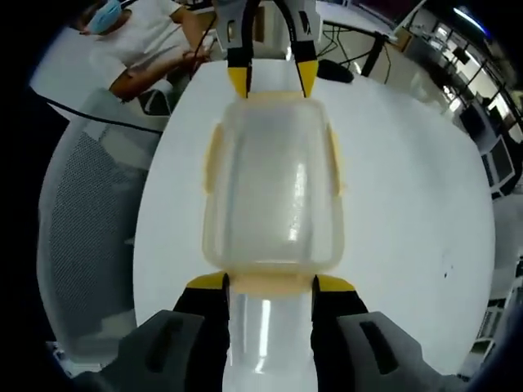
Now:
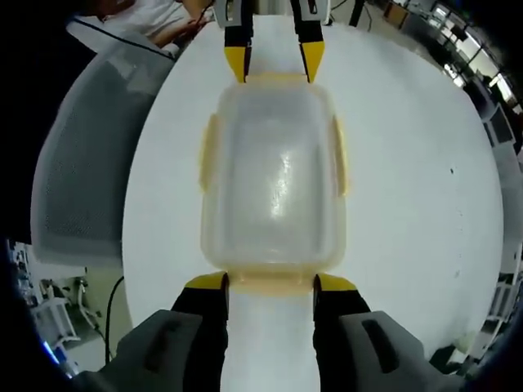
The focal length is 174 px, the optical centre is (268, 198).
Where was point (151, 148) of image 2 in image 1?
[150, 275]
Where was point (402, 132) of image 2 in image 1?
[405, 260]
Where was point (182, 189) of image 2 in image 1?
hidden
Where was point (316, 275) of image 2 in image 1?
on the gripper
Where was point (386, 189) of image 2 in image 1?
hidden
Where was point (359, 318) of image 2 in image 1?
on the gripper
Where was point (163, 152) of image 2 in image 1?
[164, 285]
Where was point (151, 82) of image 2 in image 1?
[135, 160]
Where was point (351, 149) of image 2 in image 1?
hidden
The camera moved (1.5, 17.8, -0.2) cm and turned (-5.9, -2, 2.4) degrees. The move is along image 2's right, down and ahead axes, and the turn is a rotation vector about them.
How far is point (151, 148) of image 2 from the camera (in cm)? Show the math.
Same point in image 1: (150, 275)
Lens distortion: too large to triangulate
Estimated depth ≈ 21.3 cm
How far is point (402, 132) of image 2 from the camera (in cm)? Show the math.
Same point in image 1: (405, 260)
Lens distortion: too large to triangulate
Estimated depth ≈ 20.4 cm
